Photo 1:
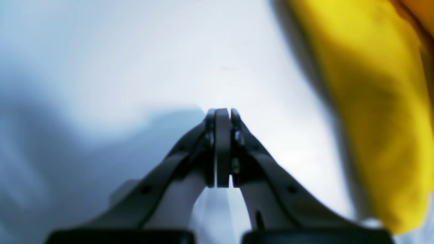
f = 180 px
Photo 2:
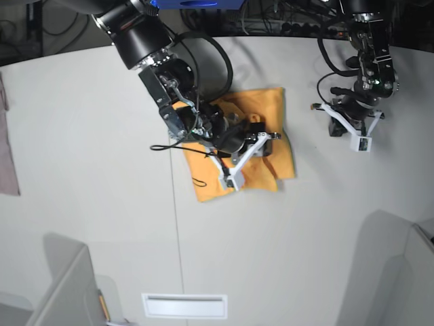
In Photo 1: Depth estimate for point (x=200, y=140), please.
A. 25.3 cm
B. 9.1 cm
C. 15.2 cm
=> B
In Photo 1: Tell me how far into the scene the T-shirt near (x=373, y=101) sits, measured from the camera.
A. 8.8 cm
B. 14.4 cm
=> B
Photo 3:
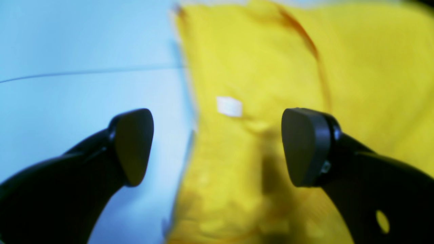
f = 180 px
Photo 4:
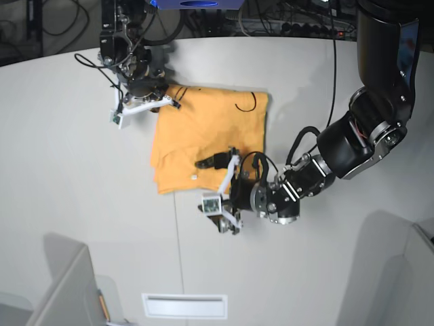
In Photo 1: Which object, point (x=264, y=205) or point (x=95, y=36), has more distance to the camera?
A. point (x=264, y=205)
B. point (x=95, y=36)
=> B
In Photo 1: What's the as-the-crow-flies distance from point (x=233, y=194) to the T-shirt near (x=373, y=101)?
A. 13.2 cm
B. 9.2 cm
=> A
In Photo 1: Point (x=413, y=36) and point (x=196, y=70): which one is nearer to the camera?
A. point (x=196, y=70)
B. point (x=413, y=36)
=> A
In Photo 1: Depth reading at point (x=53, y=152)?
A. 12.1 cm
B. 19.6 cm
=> A
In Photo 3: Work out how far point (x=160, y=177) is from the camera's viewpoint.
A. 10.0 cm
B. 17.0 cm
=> B
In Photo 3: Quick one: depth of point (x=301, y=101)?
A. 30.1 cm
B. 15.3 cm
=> B
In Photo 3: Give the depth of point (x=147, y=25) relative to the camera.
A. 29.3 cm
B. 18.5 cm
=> B
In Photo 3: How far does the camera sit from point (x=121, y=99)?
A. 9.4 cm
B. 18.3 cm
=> B
